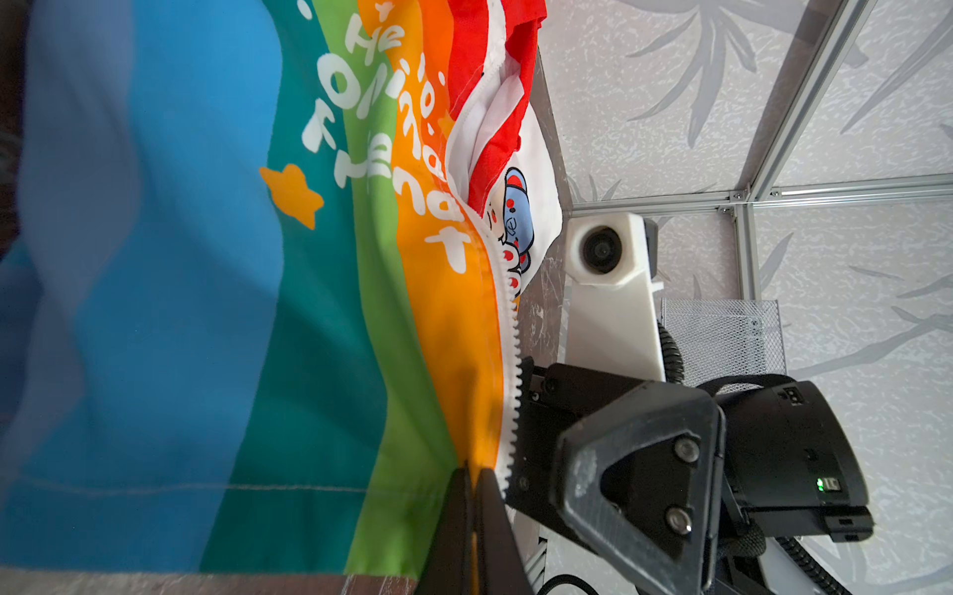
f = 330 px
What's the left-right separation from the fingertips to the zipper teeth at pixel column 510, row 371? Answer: right 1.4 cm
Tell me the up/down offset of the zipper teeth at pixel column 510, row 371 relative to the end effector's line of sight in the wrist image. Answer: up 1.0 cm
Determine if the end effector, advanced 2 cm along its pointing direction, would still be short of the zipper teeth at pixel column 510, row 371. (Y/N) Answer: Y
